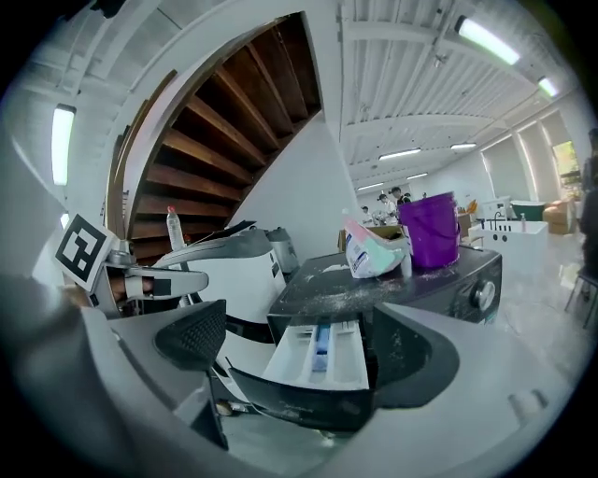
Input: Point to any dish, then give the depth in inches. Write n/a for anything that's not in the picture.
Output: n/a
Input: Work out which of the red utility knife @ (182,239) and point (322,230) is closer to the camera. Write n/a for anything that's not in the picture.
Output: n/a
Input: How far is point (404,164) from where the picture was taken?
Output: 135.0 inches.
